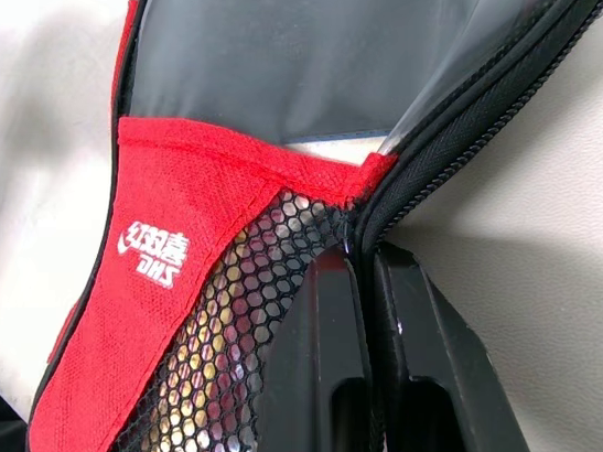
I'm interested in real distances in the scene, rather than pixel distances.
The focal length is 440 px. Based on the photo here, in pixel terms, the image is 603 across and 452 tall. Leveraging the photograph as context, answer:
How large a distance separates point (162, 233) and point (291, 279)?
4.7 cm

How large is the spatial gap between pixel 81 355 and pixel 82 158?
0.122m

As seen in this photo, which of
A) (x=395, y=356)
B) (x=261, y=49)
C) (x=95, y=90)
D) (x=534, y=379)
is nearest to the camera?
(x=395, y=356)

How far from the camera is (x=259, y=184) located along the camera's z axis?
111 mm

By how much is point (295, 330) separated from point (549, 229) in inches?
2.37

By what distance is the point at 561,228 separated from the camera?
89 millimetres

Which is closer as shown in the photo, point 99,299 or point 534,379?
point 534,379

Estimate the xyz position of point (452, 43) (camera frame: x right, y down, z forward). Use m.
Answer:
(0.031, -0.038, 0.088)

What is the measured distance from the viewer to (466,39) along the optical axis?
81 millimetres

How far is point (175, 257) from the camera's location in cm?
11.9

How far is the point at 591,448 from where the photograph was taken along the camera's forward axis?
0.080 meters

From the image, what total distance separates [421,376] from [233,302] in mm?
55

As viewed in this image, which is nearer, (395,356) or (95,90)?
(395,356)

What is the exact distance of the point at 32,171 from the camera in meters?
0.249

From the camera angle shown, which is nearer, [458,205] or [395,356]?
[395,356]

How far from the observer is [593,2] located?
72mm

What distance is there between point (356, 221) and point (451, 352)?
0.116 ft

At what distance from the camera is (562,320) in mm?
86

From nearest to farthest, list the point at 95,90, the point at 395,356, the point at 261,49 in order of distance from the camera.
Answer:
the point at 395,356 → the point at 261,49 → the point at 95,90

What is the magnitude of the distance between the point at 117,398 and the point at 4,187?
0.673ft

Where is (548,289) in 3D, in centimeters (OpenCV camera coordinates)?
(5.2, 1.3, 8.8)

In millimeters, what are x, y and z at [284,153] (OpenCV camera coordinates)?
(-4, -18, 109)

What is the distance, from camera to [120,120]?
150mm
